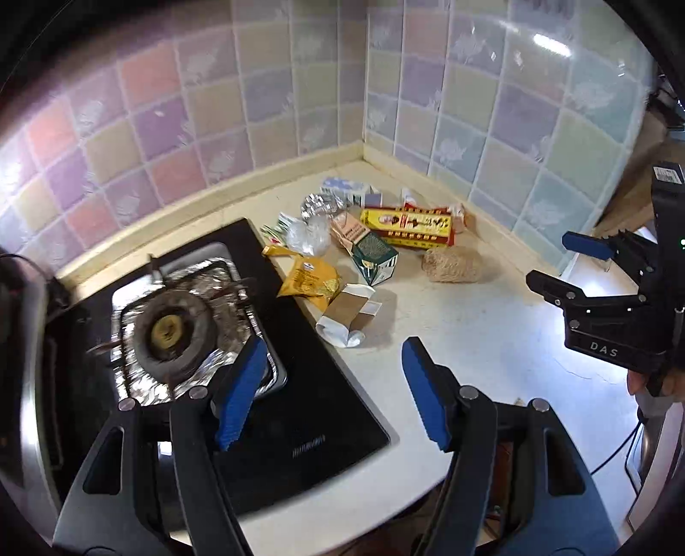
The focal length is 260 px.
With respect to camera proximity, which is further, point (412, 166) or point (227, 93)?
point (412, 166)

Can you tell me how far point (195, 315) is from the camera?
289 mm

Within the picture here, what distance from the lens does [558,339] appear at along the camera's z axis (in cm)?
30.2

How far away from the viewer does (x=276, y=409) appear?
257 millimetres

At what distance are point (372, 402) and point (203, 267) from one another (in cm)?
30.7

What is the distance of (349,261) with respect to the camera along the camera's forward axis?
0.40m

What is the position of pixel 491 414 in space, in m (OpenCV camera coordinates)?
(0.046, 0.043, 0.061)

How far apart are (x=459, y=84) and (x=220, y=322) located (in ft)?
1.68

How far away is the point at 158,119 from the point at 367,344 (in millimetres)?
480

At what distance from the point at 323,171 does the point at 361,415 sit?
0.50 metres

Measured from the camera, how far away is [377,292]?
14.35 inches

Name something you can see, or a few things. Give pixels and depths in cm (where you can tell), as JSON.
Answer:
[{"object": "foil-lined burner", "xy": [171, 334], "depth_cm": 27.1}, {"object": "clear plastic wad", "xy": [308, 233]}]

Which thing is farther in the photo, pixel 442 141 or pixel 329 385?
pixel 442 141

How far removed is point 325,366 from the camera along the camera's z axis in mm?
291

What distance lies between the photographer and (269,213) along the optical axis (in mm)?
476

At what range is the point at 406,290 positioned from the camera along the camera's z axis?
0.37 meters

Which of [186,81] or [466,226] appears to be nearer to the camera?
[186,81]

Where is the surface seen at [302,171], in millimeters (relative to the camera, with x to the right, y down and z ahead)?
(-76, -219, 548)
